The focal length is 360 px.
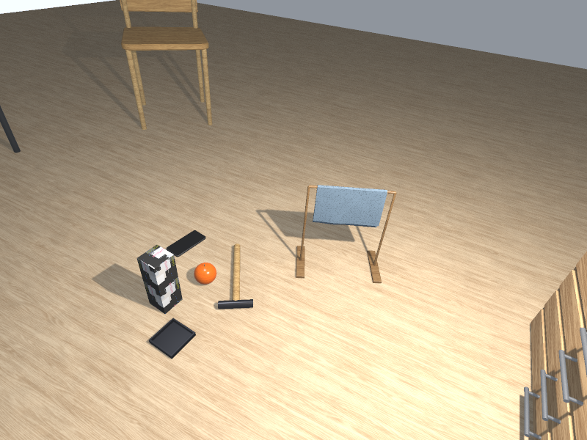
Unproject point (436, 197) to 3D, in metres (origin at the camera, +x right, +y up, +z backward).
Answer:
(0.689, 0.108, -1.743)

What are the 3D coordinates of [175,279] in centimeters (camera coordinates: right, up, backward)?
(-35.8, -18.0, -109.7)

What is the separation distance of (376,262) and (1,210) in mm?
1497

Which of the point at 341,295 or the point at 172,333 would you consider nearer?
the point at 172,333

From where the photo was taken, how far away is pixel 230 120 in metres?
2.280

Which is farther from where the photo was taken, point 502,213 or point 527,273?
point 502,213

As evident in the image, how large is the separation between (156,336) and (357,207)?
726 mm

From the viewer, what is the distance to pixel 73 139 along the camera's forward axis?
1954 millimetres

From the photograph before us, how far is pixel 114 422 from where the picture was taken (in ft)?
2.866

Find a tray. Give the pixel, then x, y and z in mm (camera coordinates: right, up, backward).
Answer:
(172, 338), at (-353, -347, -1056)

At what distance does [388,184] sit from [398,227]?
1.125 feet

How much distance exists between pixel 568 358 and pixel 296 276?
0.774 metres

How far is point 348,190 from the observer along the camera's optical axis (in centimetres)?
112.8

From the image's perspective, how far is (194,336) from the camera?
1065mm

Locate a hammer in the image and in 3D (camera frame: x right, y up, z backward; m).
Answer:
[235,286], at (-0.191, -0.220, -1.196)

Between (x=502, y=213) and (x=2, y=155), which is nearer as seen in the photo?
(x=502, y=213)

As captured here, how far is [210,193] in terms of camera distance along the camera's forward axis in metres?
1.647

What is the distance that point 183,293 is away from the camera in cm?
119.0

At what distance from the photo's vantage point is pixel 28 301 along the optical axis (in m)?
1.128

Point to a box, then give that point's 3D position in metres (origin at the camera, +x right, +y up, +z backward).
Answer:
(160, 278), at (-0.382, -0.167, -1.035)

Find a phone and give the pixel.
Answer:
[186, 243]
